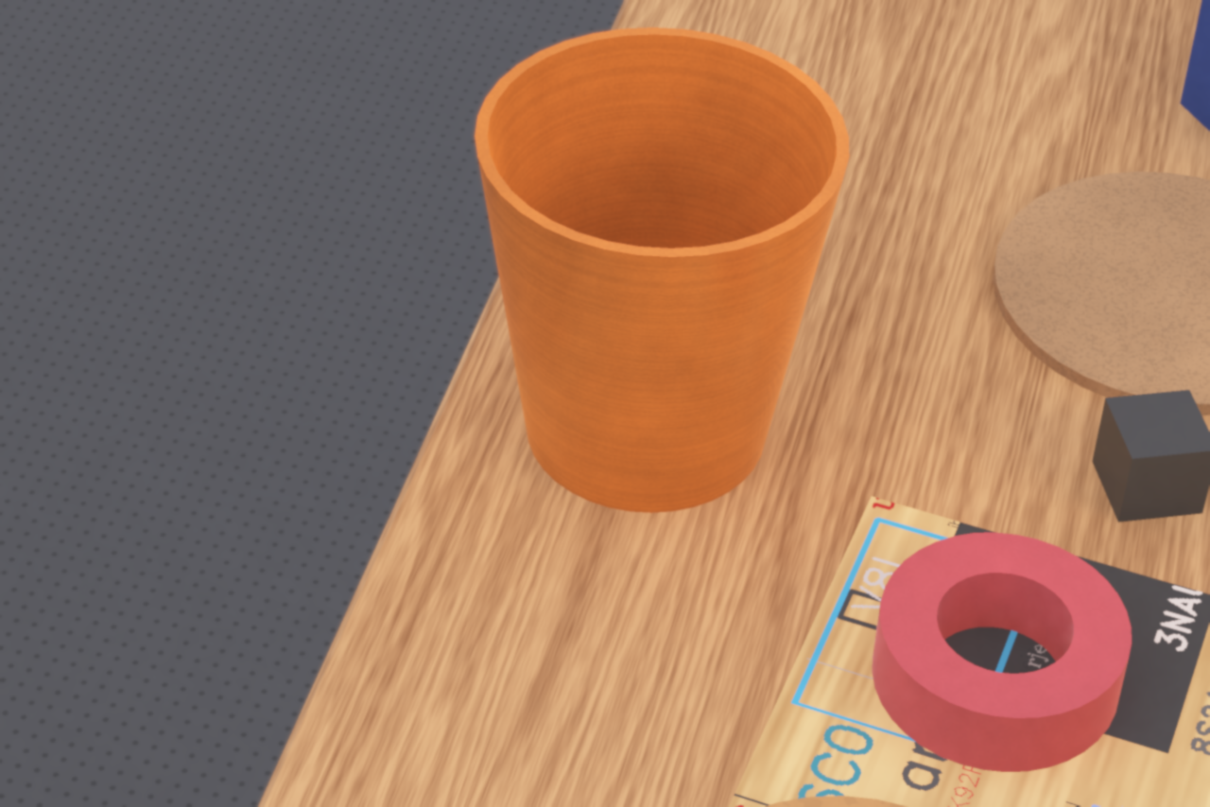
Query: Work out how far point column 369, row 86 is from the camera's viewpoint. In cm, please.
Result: 236.7 centimeters
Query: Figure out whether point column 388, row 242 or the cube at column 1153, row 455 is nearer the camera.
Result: the cube at column 1153, row 455
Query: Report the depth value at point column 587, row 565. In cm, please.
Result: 68.9 centimeters
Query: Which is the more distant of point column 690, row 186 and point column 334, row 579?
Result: point column 334, row 579
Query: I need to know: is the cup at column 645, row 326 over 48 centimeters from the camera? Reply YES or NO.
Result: YES
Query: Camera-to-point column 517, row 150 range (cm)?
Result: 68.5 centimeters
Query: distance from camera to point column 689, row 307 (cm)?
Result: 64.2 centimeters
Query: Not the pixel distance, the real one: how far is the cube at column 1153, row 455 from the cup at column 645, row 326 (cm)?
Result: 13.7 centimeters
